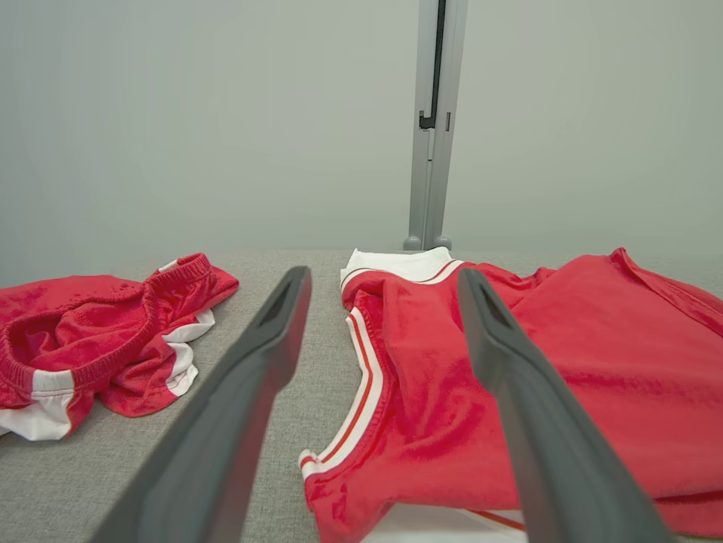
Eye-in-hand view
> Give me the depth of point (249, 97). Round it. Reply in plain English.
The estimated depth of point (249, 97) from the camera is 0.69m.
> which one closer to camera, point (224, 191) or point (332, 394)? Reply in plain English.
Of point (224, 191) and point (332, 394), nearest the camera position is point (332, 394).
> How far from the camera would you say point (614, 190) is? Round it. Reply in plain English.
From the lens, point (614, 190) is about 0.76m away.
> From this vantage point, how far off is point (458, 181)? Round it. Reply in plain English.
In this image, the depth of point (458, 181) is roughly 0.76m.
